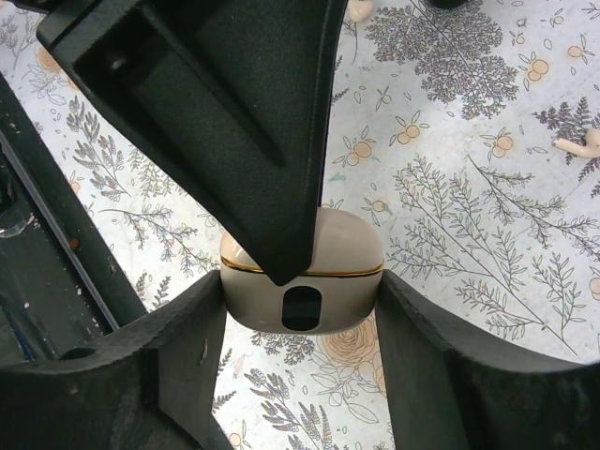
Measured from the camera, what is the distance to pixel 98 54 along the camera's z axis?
86 millimetres

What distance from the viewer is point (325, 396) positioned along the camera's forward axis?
0.857ft

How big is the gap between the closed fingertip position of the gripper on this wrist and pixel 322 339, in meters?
0.133

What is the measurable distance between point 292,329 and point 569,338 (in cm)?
19.9

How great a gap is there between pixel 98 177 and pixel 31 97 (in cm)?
11.4

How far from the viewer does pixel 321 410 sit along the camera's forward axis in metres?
0.260

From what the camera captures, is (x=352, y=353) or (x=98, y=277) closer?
(x=352, y=353)

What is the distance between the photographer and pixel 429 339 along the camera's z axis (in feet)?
0.271

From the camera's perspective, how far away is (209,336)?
0.117m

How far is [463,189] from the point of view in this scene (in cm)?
26.9

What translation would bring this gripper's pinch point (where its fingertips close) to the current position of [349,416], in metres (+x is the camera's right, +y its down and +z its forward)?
(0.031, 0.102, 0.106)

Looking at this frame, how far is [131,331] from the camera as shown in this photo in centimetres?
9.0

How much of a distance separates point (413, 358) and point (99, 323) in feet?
0.920

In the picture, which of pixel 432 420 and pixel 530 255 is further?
pixel 530 255

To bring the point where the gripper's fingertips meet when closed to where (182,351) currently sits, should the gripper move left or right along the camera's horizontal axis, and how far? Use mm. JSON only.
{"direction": "left", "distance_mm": 27}

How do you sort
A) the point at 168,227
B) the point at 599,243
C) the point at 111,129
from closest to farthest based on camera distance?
the point at 599,243
the point at 168,227
the point at 111,129

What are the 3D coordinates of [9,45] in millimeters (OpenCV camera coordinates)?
(-275, -170, 384)

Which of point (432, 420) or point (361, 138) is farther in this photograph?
point (361, 138)

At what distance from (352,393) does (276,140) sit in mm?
206

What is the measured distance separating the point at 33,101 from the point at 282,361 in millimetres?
319

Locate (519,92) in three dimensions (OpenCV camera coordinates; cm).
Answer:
(15.0, -9.1, 27.5)

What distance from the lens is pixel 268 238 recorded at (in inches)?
4.59

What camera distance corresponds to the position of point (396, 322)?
4.35 inches

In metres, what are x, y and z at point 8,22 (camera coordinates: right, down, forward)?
(-0.281, -0.196, 0.391)

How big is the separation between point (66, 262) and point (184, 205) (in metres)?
0.109

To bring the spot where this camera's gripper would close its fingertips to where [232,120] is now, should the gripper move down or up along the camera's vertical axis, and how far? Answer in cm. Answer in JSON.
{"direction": "up", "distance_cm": 4.5}

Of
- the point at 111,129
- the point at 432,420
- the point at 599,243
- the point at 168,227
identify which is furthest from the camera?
the point at 111,129
